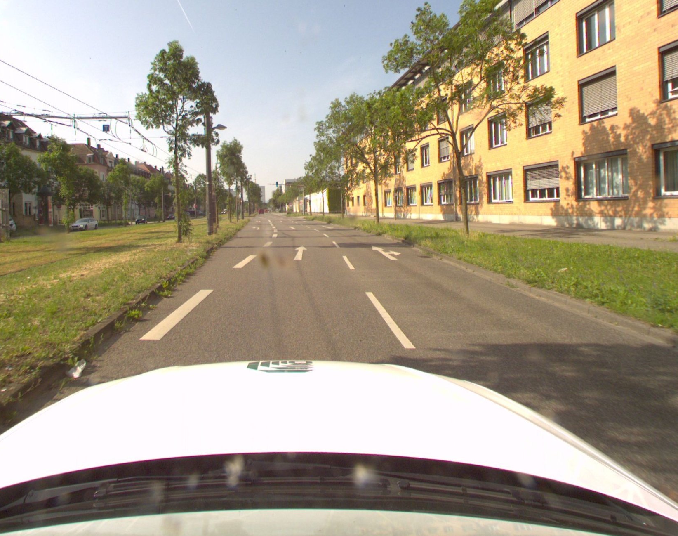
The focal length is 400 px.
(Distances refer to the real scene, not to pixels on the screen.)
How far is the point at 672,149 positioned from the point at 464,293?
46.5ft

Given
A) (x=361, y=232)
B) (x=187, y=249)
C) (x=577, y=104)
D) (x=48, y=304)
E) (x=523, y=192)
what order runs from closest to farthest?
(x=48, y=304) < (x=187, y=249) < (x=577, y=104) < (x=523, y=192) < (x=361, y=232)

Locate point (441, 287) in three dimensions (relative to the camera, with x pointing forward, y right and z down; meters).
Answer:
(8.51, 1.92, 0.33)

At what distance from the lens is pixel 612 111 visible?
1881 centimetres

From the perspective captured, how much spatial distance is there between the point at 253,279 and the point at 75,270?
4.87 meters

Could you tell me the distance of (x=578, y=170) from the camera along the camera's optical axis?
2075 cm

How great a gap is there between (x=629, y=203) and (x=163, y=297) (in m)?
19.0

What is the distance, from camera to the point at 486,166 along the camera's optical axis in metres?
28.0

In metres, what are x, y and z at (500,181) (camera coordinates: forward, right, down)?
(27.34, 10.10, -5.62)

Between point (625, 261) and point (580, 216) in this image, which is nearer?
point (625, 261)

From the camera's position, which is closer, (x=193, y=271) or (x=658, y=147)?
(x=193, y=271)

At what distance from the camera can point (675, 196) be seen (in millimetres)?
16631

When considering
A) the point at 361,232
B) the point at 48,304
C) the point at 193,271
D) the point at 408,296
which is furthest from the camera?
the point at 361,232

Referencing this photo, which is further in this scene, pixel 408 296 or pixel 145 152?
pixel 145 152

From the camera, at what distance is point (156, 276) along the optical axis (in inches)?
316

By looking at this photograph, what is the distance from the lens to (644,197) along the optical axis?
1769cm

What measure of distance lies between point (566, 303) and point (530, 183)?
1930cm

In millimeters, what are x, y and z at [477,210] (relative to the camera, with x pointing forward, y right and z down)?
(29641, 9336, -4113)

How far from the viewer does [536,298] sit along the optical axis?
25.6 feet

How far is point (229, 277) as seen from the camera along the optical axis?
921cm

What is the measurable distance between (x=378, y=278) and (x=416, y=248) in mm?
7323

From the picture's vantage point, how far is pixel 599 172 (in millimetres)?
20217

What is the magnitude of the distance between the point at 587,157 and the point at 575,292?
1587 cm
